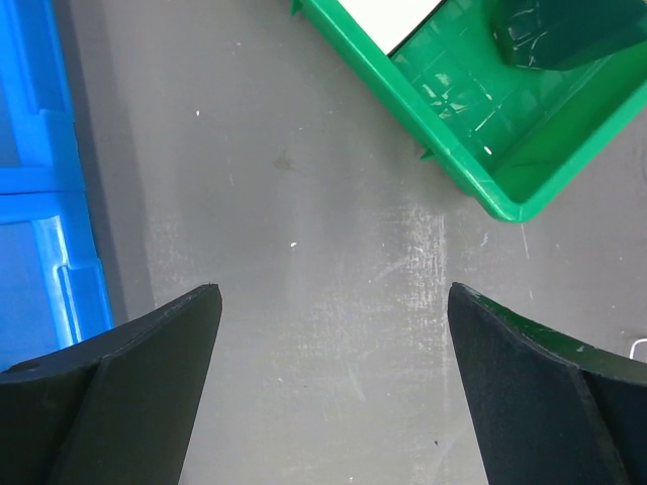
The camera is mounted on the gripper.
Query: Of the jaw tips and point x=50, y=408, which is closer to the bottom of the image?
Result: point x=50, y=408
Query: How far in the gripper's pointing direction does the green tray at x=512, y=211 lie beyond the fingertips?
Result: about 3.0 in
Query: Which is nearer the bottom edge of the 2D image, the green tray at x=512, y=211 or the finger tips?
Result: the finger tips
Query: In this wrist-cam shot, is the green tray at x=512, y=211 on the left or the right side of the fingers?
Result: right
